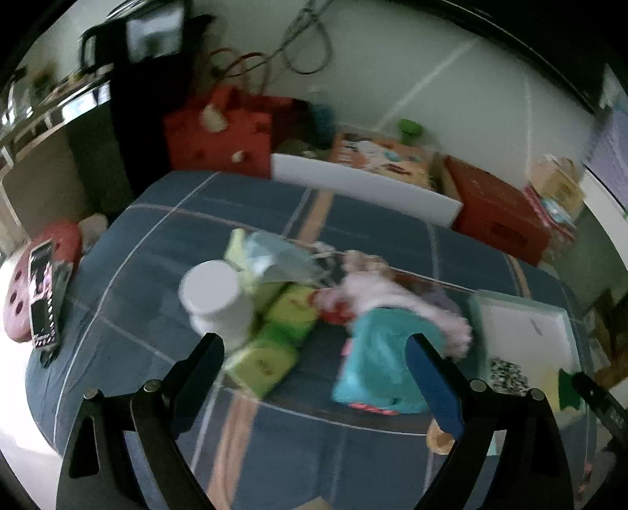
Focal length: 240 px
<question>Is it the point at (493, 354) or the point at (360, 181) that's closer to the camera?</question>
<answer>the point at (493, 354)</answer>
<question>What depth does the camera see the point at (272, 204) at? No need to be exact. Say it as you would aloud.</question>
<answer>thirty-nine centimetres</answer>
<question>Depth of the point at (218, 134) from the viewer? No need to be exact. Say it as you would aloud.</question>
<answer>forty-four centimetres</answer>
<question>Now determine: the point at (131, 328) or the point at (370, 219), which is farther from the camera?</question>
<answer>the point at (370, 219)</answer>
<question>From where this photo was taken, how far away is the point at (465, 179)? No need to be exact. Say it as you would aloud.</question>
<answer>forty-nine centimetres</answer>
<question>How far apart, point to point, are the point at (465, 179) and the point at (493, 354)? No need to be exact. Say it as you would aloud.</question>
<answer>forty-four centimetres</answer>
